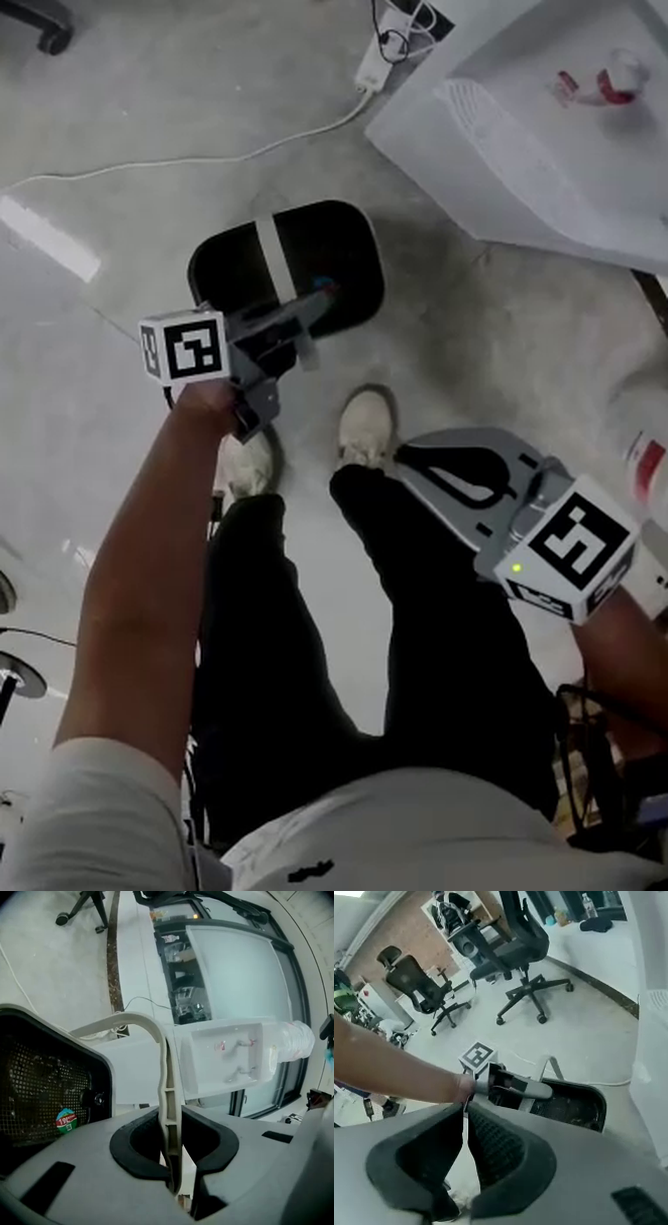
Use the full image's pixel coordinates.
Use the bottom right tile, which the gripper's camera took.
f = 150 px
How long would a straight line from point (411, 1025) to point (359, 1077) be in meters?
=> 3.7 m
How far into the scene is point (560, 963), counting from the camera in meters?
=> Point (560, 963) sits about 1.4 m away.
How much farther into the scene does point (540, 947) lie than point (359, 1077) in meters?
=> 0.6 m, approximately.
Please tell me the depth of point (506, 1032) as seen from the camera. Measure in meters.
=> Roughly 1.2 m.
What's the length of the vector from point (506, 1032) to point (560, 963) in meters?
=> The distance is about 1.0 m.
